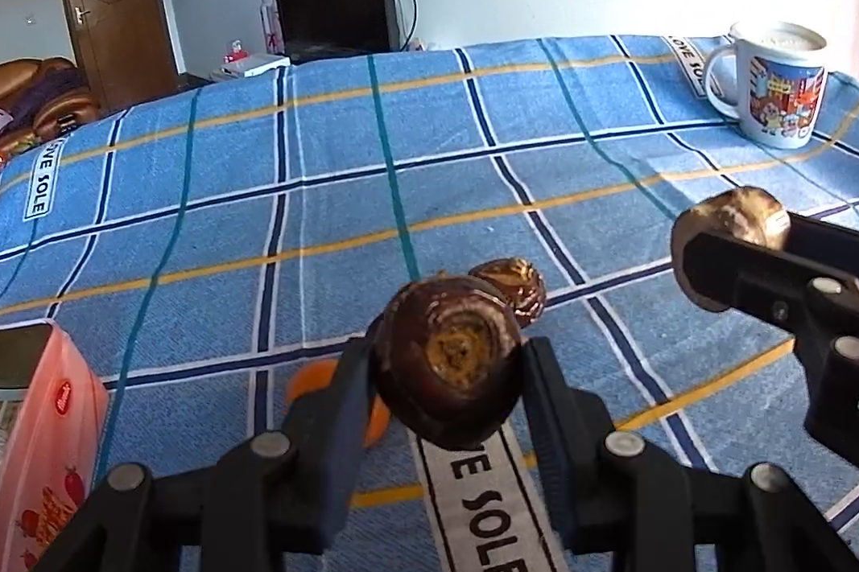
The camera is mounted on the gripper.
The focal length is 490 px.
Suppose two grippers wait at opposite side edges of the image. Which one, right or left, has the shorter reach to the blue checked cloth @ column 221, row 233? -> left
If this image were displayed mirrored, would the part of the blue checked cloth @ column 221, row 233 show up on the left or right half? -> right
